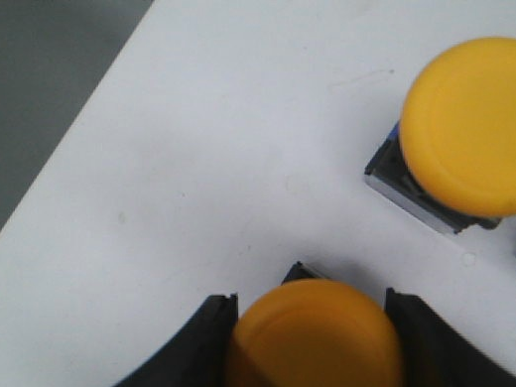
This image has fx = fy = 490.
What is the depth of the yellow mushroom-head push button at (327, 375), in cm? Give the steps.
Real span ≈ 3.6 cm
Edge pixels: (225, 375), (403, 375)
Apparent span = 403 - 225 = 178 px
Distance = focal length · real span / apparent span = 490 · 3.6 / 178 = 9.9 cm
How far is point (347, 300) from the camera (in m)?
0.10
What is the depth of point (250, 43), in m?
0.18
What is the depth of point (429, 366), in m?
0.09
